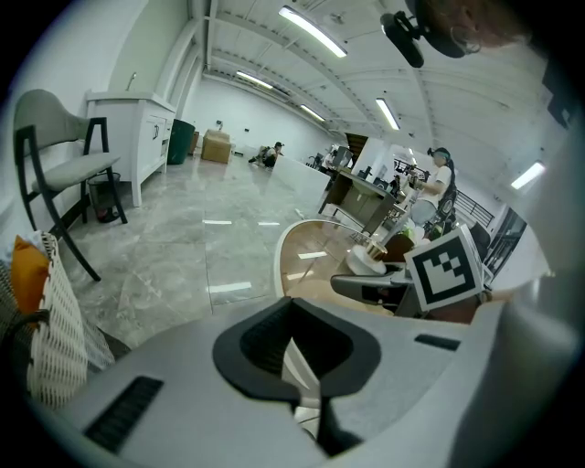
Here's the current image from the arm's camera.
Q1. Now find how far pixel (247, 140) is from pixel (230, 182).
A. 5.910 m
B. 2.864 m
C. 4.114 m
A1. C. 4.114 m

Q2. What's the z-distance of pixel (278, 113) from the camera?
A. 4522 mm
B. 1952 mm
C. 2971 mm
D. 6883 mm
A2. A. 4522 mm

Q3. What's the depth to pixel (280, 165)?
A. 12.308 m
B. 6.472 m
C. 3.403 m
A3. C. 3.403 m

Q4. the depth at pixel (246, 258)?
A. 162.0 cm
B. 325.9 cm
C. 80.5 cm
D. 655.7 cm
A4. C. 80.5 cm

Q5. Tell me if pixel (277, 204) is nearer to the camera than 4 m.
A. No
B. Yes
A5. B. Yes

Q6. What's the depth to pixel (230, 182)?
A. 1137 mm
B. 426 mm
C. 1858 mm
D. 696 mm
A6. C. 1858 mm

